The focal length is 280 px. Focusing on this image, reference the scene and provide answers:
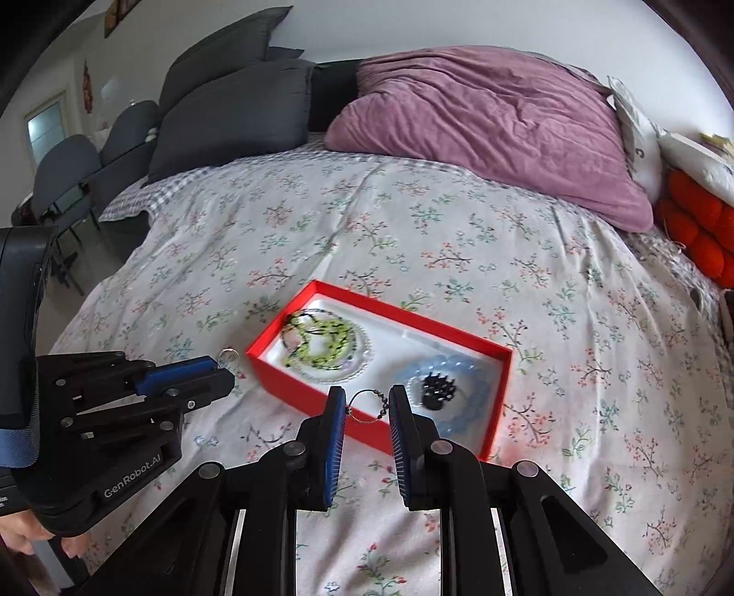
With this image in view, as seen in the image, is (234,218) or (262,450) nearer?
(262,450)

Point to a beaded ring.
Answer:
(367, 406)

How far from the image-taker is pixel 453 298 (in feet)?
0.95

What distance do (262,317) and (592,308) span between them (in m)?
0.40

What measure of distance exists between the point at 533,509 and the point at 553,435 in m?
0.19

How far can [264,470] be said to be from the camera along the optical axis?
2.61 inches

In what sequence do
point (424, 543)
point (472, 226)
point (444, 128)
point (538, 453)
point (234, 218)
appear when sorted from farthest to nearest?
point (444, 128) → point (234, 218) → point (472, 226) → point (538, 453) → point (424, 543)

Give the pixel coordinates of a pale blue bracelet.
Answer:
[464,390]

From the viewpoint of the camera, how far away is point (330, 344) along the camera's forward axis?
8.63 inches

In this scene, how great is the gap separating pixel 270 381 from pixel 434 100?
2.107 feet

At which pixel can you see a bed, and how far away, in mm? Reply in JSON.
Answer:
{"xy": [321, 229], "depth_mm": 376}

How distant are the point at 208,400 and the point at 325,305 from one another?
132 mm

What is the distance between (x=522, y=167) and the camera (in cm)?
45.0

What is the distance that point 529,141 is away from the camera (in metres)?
0.43

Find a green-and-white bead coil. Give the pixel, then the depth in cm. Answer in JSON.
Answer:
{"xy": [328, 346], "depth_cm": 21.8}

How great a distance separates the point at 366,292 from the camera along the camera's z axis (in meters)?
0.30

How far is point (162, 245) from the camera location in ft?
1.42

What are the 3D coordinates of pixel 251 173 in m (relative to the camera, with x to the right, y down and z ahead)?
(-0.251, -0.319, 0.508)

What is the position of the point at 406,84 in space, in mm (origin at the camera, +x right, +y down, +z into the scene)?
(90, -563, 486)

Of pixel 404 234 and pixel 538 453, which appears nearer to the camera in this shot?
pixel 538 453

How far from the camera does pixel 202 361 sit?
157 mm

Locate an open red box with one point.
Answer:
(321, 394)
